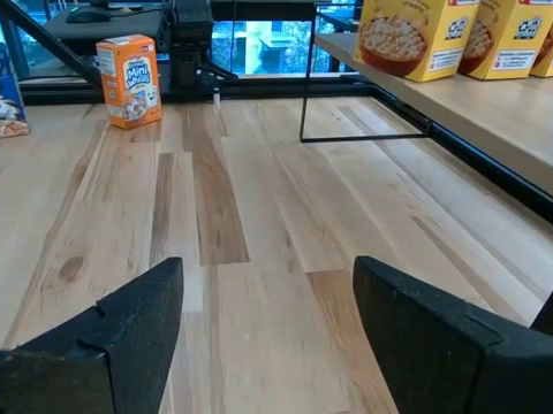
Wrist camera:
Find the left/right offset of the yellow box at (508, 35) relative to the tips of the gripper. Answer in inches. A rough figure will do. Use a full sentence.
To be in line with the yellow box at (508, 35), the fingertips should slide 7 in right.
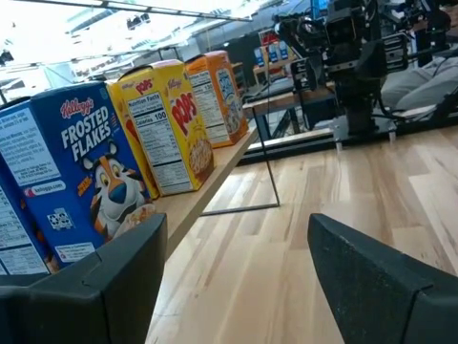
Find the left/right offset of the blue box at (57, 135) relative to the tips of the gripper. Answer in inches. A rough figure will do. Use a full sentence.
To be in line with the blue box at (57, 135), the fingertips should slide 4 in left.
